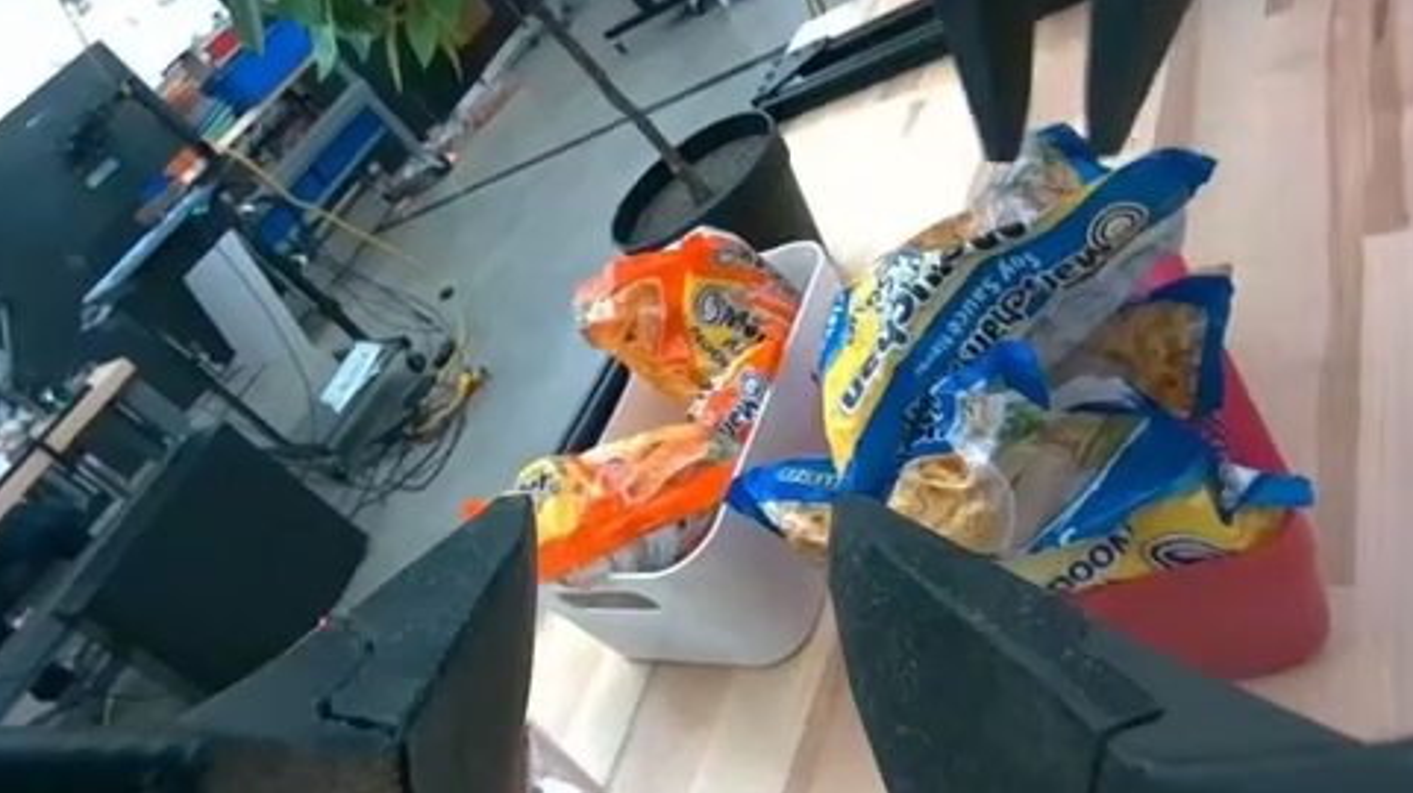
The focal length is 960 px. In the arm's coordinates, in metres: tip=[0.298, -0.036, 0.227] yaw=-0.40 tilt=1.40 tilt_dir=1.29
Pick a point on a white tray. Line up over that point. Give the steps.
White tray: at (744, 603)
Spot straight below the gripper: below the picture
Gap right in the picture ≈ -0.083 m
Gap up in the picture ≈ 0.195 m
Picture right, in the arm's axes = (cos(yaw), sin(yaw)) = (cos(-0.40), sin(-0.40)) = (0.921, -0.389)
Picture up, in the arm's axes = (-sin(yaw), cos(yaw)) = (0.389, 0.921)
Move = gap right × picture right + gap up × picture up = -0.083 × (0.921, -0.389) + 0.195 × (0.389, 0.921) = (-0.001, 0.212) m
New position = tip + move = (0.298, -0.036) + (-0.001, 0.212) = (0.297, 0.176) m
Length of the move = √((-0.001)² + 0.212²) = 0.212 m
Lined up before the move (within 0.02 m)? 0.212 ≥ 0.02, so no
